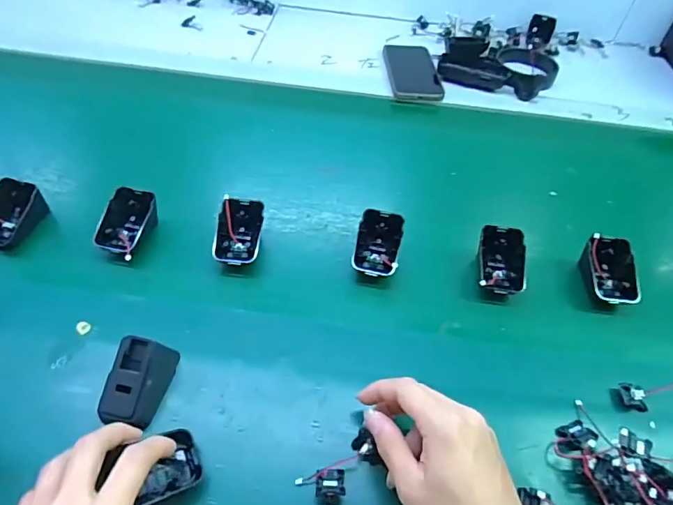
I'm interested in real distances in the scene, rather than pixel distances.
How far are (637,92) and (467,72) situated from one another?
0.30 meters

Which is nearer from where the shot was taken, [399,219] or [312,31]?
[399,219]

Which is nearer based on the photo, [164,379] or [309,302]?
[164,379]

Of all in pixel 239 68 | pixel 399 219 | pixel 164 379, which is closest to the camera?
pixel 164 379

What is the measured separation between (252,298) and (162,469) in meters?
0.17

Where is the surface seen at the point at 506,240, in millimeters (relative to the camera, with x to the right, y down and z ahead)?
(173, -12, 470)

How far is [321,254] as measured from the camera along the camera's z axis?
48.6 cm

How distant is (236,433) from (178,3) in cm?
81.0

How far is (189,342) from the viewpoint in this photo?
0.41 m

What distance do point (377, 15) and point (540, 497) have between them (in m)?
0.84

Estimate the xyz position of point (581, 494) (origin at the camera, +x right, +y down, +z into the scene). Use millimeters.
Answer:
(186, 184, 350)

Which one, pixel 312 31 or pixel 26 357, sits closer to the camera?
pixel 26 357

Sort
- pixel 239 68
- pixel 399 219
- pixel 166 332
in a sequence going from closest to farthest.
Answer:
pixel 166 332, pixel 399 219, pixel 239 68

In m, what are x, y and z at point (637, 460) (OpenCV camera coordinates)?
(0.219, 0.151, 0.335)

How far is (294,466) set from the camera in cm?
34.5

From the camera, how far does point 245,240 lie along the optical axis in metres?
0.48

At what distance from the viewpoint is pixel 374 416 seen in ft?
1.10

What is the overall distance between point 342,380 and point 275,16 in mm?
717

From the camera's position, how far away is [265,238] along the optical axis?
19.61 inches

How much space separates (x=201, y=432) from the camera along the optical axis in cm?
35.7

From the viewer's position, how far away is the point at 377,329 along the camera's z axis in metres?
0.44

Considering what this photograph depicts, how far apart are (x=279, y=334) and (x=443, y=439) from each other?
18.3 centimetres

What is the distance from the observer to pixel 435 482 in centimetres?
28.6
